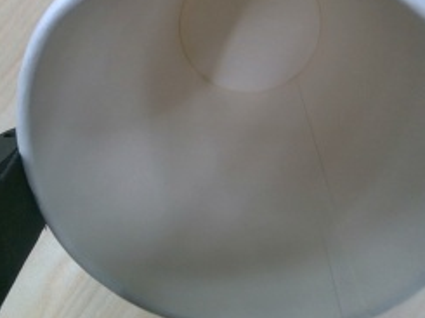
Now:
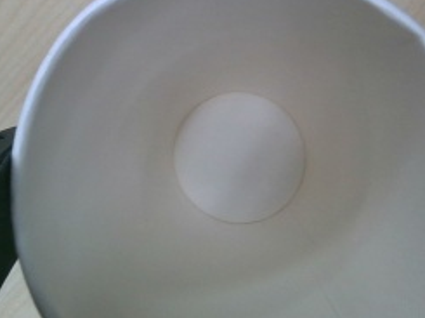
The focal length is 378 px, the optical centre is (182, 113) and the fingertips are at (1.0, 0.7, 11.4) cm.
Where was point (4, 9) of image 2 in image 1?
out of view
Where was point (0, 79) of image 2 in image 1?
[23, 21]
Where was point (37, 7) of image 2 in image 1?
out of view
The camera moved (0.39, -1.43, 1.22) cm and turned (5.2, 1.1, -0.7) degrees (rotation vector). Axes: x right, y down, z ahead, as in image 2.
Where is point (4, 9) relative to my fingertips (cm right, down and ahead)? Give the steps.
In image 1: out of view, so can't triangulate
Depth by eye ≈ 19.2 cm
Right of the camera = (x - centre x) · depth / focal length = (4 - 182) · 19.2 / 378 = -9.0 cm
Down from the camera = (y - centre y) · depth / focal length = (9 - 113) · 19.2 / 378 = -5.3 cm
From the fingertips = (right, down, depth) - fingertips = (-9.0, -5.3, 19.2) - (1.0, 0.7, 11.4) = (-10.0, -6.0, 7.8) cm
Between the fingers? no
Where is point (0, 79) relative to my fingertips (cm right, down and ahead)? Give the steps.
In image 1: (23, 21)
Lens distortion: small
With the camera's turn undone = (23, 21) rotated by (-5.2, -1.1, 0.7) degrees = (18, 54)
Disparity in y = 54 - 79 = -25 px
Pixels from centre = 54 - 113 = -59 px
Depth = (focal length · move down - pixels from centre · move ahead) / disparity = (378 · (-1.43) - (-59) · 1.22) / (-25) = (-540.54 - (-71.98)) / (-25) = -468.56 / (-25) = 18.7 cm
Right of the camera = (x - centre x) · depth / focal length = (0 - 182) · 18.7 / 378 = -9.0 cm
Down from the camera = (y - centre y) · depth / focal length = (79 - 113) · 18.7 / 378 = -1.7 cm
From the fingertips = (right, down, depth) - fingertips = (-9.0, -1.7, 18.7) - (1.0, 0.7, 11.4) = (-10.0, -2.4, 7.3) cm
Between the fingers? no
